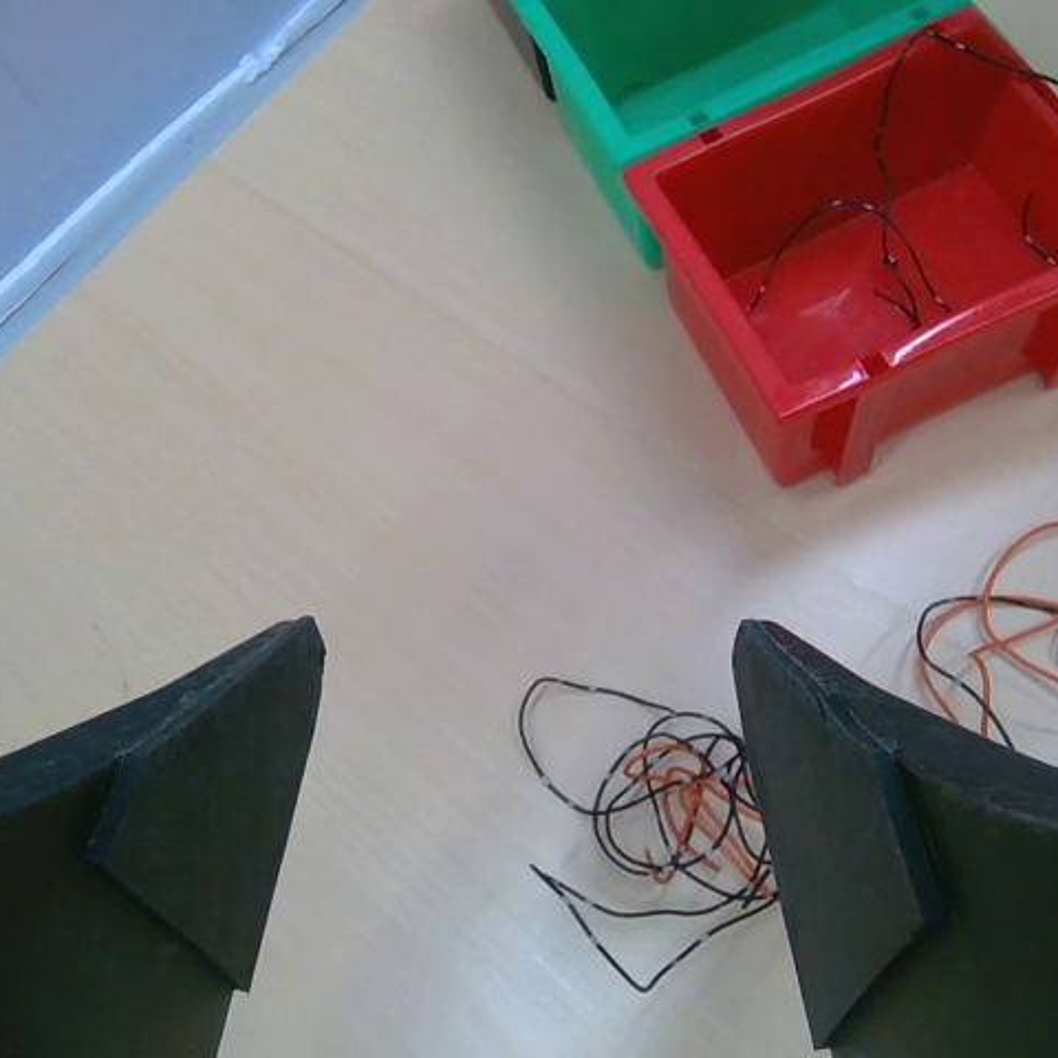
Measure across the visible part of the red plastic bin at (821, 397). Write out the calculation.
Real span ≈ 12.5 cm
Edge pixels: (848, 70), (993, 384)
Apparent span = √((993 − 848)² + (384 − 70)²) = 346 px
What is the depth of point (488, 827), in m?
0.315
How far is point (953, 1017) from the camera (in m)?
0.072
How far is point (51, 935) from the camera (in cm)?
7.1
